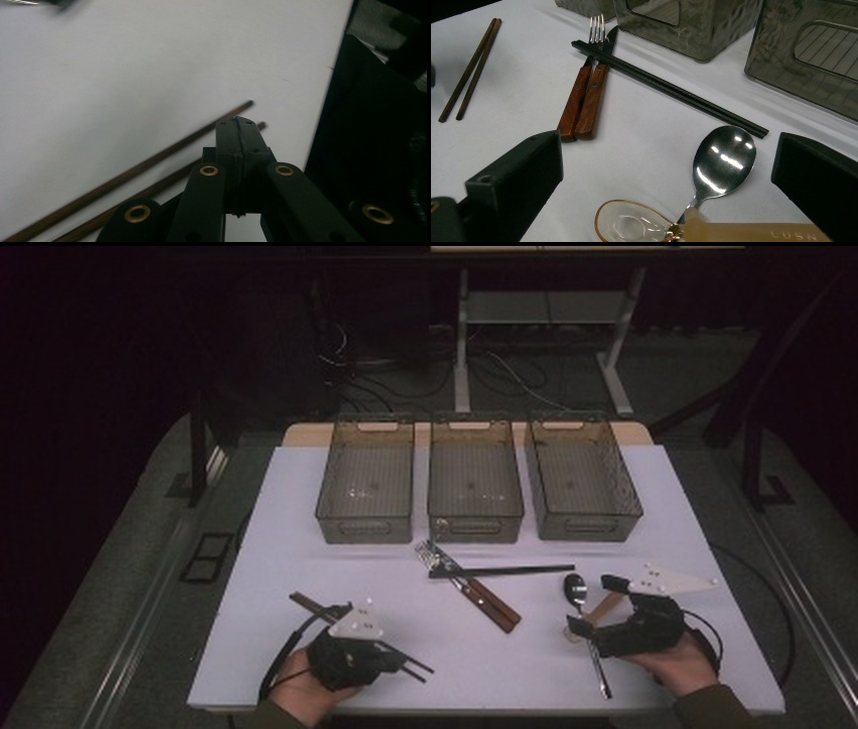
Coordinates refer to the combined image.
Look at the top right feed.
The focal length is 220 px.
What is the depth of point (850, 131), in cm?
15.7
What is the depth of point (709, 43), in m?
0.216
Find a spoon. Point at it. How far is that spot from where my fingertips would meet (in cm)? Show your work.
Where the fingertips would meet: at (661, 134), depth ~ 11.2 cm
Spoon: at (720, 163), depth ~ 14.2 cm
Ahead = object depth - fingertip depth = 14.2 - 11.2 = 3.0 cm
Right of the fingertips ~ 4.1 cm
Down from the fingertips ~ 2.1 cm
Distance = sqrt(ahead**2 + right**2 + down**2) = sqrt(3.0**2 + 4.1**2 + 2.1**2) = 5.5 cm
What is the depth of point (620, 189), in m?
0.150
